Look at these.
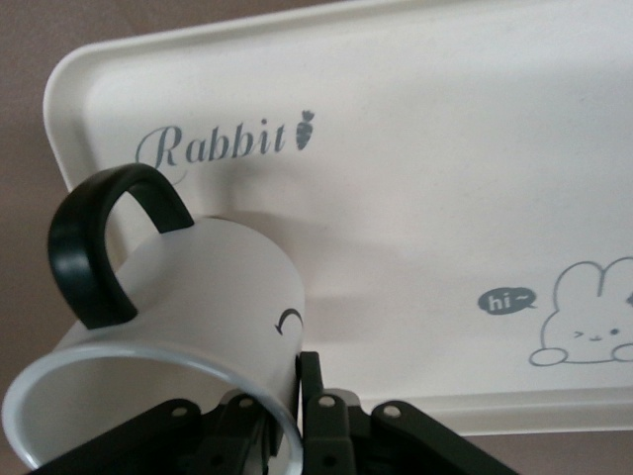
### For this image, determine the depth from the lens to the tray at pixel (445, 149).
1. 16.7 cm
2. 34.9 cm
1. 16.7 cm

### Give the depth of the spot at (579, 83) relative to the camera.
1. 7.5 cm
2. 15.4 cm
2. 15.4 cm

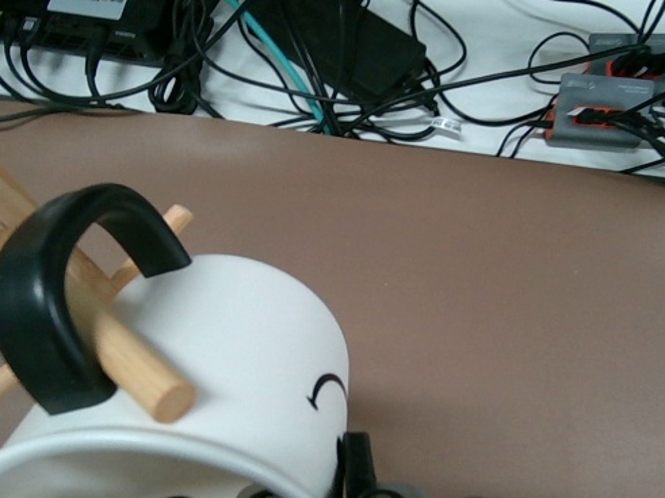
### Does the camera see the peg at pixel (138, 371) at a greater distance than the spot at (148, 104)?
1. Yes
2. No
2. No

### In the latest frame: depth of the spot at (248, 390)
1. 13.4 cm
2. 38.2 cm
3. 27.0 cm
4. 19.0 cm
1. 13.4 cm

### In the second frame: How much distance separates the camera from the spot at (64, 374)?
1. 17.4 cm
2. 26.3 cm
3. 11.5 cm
3. 11.5 cm

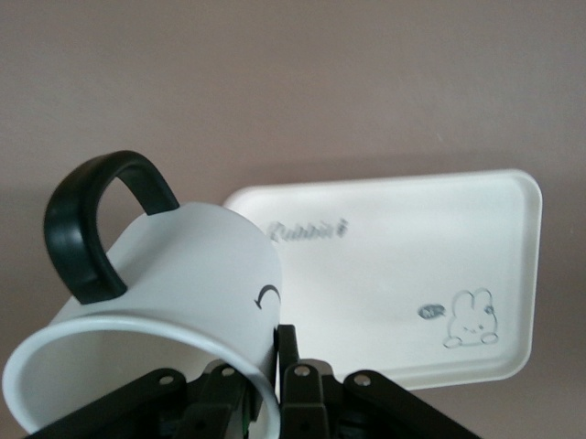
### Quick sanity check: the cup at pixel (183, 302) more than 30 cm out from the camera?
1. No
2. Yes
1. No

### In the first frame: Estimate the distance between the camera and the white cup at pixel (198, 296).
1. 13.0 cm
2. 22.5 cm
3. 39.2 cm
1. 13.0 cm

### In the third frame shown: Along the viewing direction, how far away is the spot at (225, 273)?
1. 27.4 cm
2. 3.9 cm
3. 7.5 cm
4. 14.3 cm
4. 14.3 cm

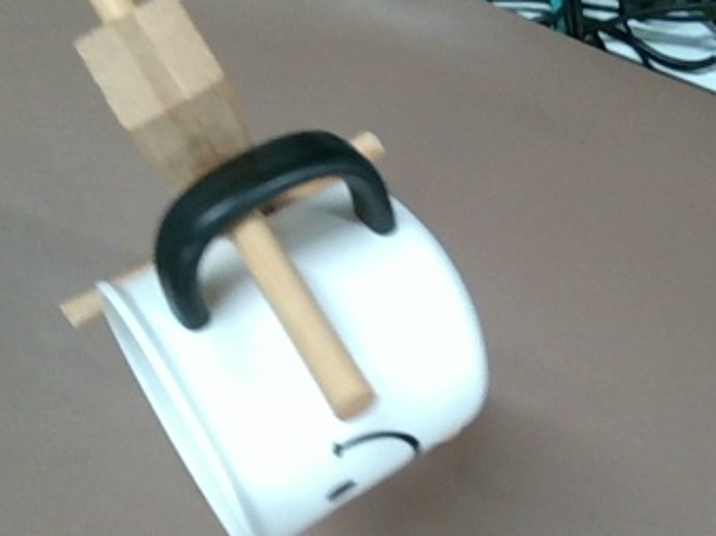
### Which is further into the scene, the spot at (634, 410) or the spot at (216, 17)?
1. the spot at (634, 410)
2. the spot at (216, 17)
2. the spot at (216, 17)

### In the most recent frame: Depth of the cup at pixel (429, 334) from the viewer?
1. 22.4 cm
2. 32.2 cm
1. 22.4 cm

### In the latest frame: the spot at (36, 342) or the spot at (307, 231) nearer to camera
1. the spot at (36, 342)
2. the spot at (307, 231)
2. the spot at (307, 231)

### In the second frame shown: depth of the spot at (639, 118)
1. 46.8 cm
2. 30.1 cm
1. 46.8 cm

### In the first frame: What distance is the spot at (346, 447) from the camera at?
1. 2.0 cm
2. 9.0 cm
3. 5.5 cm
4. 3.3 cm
2. 9.0 cm

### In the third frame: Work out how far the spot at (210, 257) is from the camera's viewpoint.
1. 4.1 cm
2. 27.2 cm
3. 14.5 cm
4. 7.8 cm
3. 14.5 cm

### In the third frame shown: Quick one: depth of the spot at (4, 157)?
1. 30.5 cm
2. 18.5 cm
1. 30.5 cm

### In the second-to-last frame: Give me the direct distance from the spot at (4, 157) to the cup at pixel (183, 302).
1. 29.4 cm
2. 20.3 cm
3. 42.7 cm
1. 29.4 cm

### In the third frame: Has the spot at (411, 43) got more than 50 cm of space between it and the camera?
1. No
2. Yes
1. No

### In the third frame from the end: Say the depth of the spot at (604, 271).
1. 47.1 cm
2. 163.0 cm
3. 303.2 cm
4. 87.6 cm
1. 47.1 cm

